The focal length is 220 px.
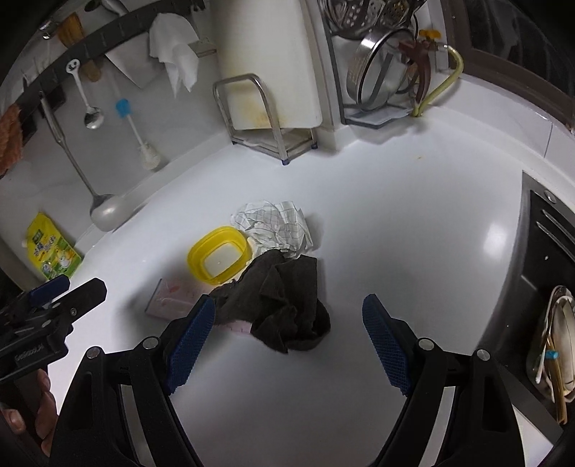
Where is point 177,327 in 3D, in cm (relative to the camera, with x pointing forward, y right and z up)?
(8.2, -4.8, -3.5)

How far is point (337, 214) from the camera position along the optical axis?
0.264m

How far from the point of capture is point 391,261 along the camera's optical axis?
8.13 inches

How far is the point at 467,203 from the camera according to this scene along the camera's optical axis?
0.227 meters

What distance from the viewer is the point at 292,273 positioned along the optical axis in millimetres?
182

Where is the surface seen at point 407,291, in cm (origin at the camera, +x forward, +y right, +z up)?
(18.3, 11.1, -4.3)

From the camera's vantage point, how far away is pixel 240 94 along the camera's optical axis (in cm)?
34.3

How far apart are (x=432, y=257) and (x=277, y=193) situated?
0.224 meters

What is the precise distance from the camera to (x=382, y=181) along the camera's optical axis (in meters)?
0.287

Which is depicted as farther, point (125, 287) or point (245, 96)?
point (245, 96)

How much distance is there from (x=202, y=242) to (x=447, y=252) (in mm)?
288

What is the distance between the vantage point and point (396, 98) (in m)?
0.357

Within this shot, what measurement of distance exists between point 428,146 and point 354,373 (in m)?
0.403

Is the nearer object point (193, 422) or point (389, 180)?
point (193, 422)

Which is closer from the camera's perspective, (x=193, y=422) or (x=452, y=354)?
(x=452, y=354)

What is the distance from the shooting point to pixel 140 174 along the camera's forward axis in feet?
1.311

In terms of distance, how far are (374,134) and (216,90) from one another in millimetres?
348
